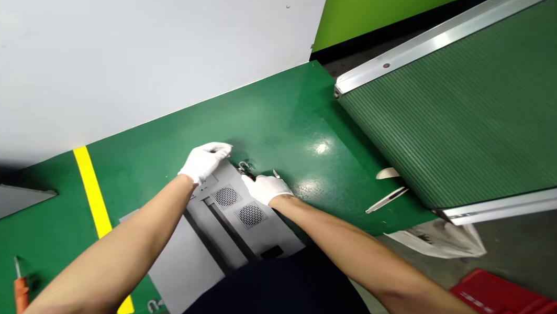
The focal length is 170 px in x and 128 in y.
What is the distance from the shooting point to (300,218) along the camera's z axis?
34.2 cm

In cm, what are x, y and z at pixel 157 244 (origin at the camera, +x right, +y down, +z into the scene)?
(-18.7, 17.9, 24.1)

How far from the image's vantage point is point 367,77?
409 millimetres

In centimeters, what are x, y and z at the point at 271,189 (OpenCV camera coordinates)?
(-1.8, 10.2, 40.4)

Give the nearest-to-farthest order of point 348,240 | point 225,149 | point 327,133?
1. point 348,240
2. point 225,149
3. point 327,133

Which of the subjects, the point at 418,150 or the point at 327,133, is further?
the point at 327,133

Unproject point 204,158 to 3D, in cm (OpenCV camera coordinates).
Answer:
(-16.1, 0.4, 34.4)

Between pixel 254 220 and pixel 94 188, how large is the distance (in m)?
0.59

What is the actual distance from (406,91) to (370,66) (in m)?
0.11

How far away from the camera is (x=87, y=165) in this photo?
20.86 inches

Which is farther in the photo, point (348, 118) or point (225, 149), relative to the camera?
point (348, 118)

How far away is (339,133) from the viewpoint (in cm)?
55.0

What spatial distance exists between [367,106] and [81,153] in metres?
0.96

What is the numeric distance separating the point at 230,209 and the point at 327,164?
32.8 centimetres

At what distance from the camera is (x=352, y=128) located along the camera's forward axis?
0.55m

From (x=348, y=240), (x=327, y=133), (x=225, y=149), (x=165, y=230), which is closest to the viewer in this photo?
(x=165, y=230)

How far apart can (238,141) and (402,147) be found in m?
0.44

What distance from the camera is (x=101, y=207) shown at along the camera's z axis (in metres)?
0.50

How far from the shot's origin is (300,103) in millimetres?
571

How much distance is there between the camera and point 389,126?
42.3 centimetres

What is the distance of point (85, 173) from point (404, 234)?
118.9cm

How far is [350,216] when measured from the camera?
0.50 metres

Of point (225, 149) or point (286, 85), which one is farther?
point (286, 85)
